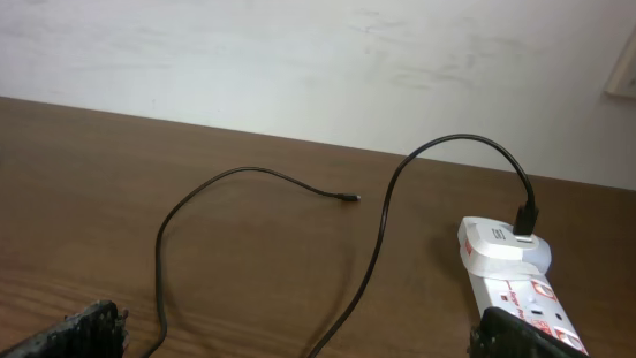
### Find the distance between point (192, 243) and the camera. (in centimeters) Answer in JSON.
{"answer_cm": 37.3}

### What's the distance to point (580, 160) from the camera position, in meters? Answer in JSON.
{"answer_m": 0.597}

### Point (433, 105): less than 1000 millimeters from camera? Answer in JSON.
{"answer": true}

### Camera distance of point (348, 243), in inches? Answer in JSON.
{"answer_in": 15.9}

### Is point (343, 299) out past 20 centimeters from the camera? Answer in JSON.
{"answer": true}

